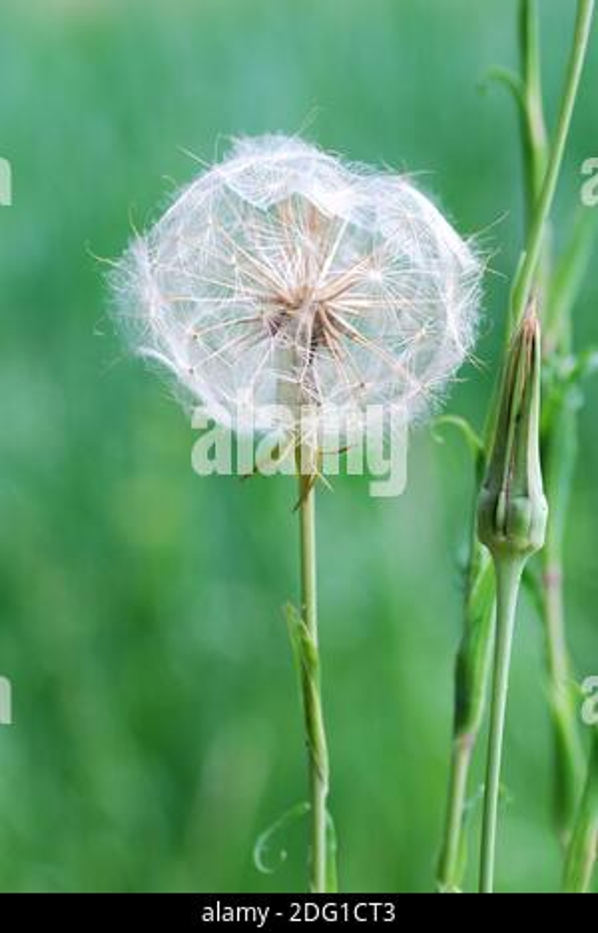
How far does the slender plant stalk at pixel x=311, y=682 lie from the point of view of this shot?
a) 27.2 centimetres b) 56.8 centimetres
b) 56.8 centimetres
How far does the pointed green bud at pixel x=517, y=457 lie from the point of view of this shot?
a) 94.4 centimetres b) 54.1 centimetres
b) 54.1 centimetres
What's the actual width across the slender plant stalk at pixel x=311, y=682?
0.3 centimetres
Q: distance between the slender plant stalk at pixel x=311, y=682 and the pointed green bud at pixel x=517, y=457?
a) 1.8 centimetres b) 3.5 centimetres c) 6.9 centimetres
c) 6.9 centimetres
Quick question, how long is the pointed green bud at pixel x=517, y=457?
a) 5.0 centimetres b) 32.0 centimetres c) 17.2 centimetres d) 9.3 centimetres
a) 5.0 centimetres
